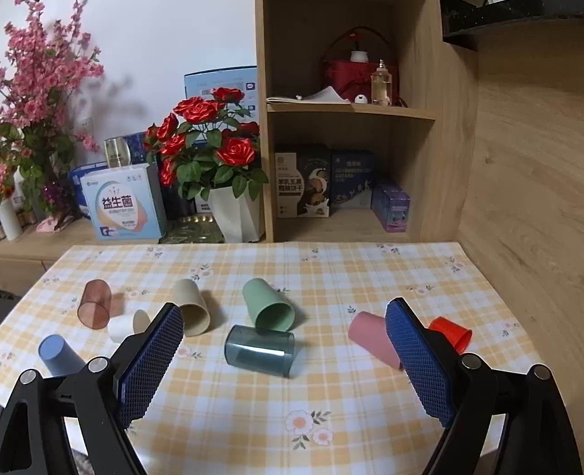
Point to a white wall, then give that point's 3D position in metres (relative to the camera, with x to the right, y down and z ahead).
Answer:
[160,9], at (-0.484, -0.855, 0.699)

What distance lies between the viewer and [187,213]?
0.968m

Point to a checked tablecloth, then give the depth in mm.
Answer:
(332,408), 339 mm

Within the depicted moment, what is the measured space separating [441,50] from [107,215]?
109.1 centimetres

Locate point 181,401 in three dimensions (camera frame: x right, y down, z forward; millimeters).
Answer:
(-161, 244, 341)

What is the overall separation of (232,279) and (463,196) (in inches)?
25.52

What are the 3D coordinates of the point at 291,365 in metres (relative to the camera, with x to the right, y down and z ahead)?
(0.001, 0.202, 0.411)

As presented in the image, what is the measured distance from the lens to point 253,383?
1.245 feet

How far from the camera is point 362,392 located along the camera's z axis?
1.183 ft

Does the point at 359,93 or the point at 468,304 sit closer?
the point at 468,304

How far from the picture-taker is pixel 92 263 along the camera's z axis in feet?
2.148

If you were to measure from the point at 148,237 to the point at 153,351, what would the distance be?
2.819ft

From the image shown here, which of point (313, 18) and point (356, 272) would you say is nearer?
point (356, 272)

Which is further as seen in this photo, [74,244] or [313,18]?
[74,244]

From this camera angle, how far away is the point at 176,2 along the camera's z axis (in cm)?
69.3

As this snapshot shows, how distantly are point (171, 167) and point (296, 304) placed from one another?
431 mm

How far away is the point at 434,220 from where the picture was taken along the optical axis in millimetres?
713

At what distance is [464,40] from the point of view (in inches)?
18.26

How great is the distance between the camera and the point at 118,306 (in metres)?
0.511
